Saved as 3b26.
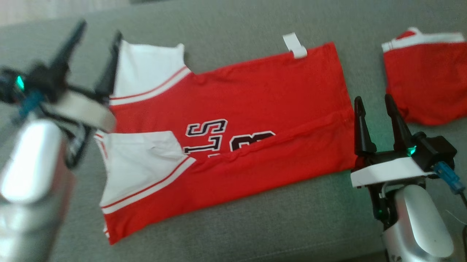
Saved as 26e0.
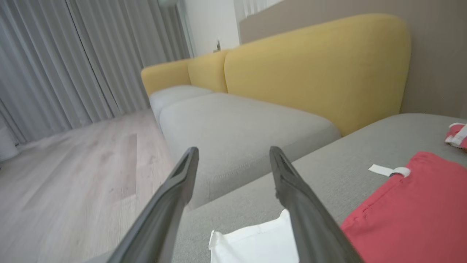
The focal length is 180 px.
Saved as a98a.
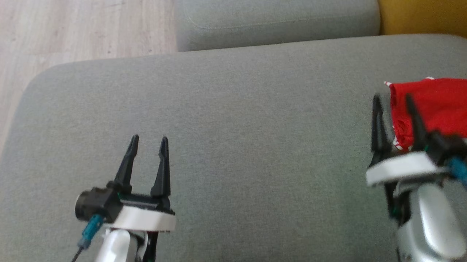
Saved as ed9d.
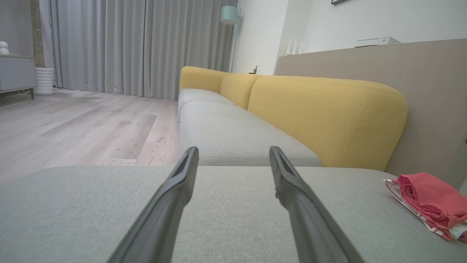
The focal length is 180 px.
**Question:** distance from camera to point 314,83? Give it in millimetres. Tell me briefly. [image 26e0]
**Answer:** Point 314,83 sits 732 mm from the camera.

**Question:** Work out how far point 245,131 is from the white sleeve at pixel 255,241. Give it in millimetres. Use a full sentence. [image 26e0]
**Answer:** Point 245,131 and the white sleeve at pixel 255,241 sit about 420 mm from each other.

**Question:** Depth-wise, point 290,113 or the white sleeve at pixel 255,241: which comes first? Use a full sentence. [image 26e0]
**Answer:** Point 290,113 and the white sleeve at pixel 255,241 differ in depth, and the closer of them is the white sleeve at pixel 255,241.

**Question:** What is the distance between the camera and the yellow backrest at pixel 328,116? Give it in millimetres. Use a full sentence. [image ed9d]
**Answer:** The distance between the camera and the yellow backrest at pixel 328,116 comes out to 795 mm.

